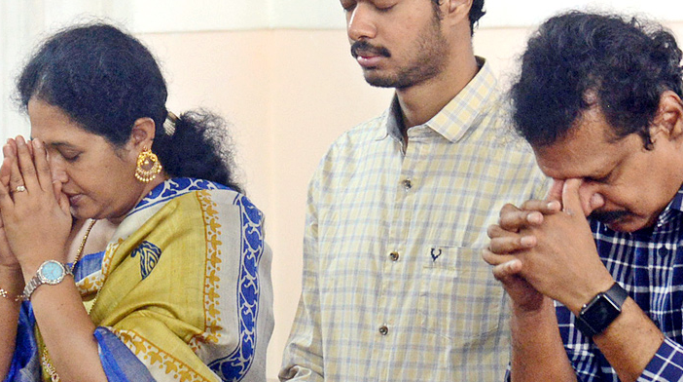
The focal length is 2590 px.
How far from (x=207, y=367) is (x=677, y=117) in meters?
1.09

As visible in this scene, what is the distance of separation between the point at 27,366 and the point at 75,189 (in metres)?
0.34

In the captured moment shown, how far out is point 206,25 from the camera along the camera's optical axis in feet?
27.0

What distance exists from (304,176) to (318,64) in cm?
36

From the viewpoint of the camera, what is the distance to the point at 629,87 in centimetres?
372

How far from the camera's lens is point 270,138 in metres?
8.34

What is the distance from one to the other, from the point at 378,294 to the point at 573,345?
0.64 meters

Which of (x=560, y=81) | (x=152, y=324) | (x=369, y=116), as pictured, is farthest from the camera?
(x=369, y=116)

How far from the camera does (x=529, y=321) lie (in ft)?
12.5

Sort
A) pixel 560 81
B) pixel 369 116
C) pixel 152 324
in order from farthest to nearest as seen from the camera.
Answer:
pixel 369 116, pixel 152 324, pixel 560 81

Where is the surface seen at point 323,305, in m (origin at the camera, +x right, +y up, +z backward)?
(-0.03, -0.21, -4.70)

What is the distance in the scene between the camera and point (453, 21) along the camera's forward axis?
4.61 m

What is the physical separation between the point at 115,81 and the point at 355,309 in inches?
24.7

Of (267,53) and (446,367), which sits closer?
(446,367)

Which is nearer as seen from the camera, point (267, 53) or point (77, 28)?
point (77, 28)

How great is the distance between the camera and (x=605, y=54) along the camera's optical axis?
3.77 m

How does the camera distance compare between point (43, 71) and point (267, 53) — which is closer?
point (43, 71)

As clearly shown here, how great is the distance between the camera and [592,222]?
13.4ft

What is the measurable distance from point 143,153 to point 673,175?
4.46 feet

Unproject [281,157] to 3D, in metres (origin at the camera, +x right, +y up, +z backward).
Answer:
(-0.19, 0.11, -8.31)

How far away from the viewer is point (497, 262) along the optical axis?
3.79m

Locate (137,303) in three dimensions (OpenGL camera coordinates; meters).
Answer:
(-0.36, -0.20, -4.55)

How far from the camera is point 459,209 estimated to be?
4.51m
